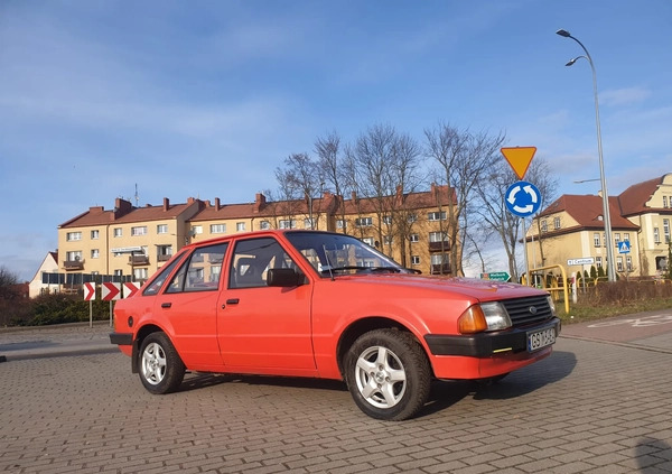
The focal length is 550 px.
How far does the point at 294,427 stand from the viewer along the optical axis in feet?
14.9

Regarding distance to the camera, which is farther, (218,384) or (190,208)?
(190,208)

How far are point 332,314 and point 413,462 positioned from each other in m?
1.63

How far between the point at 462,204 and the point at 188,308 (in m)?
44.8

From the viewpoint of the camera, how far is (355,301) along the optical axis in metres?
4.72

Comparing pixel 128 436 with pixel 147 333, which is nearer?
pixel 128 436

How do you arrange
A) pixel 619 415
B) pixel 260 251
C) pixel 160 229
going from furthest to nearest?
1. pixel 160 229
2. pixel 260 251
3. pixel 619 415

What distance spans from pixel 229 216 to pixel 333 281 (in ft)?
239

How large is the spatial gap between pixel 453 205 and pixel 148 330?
151ft

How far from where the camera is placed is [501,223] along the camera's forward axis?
161 feet

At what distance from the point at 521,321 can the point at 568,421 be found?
0.85 metres

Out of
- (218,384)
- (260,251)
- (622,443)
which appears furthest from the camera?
(218,384)

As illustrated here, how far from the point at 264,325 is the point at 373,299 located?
1.26 m

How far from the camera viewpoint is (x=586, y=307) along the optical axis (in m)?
16.2

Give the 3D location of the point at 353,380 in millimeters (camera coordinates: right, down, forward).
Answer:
(148, 1218, 4699)

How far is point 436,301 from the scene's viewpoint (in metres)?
4.39

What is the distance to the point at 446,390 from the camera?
573cm

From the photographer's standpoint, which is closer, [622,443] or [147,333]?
[622,443]

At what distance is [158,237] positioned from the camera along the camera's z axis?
77000mm

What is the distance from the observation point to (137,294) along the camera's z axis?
23.2 feet

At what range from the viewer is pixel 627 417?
4.31m

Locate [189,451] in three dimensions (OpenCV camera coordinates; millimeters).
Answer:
(-1072, 1569, 4055)

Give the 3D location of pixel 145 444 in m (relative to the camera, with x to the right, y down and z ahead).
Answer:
(-1.49, 1.61, 4.31)
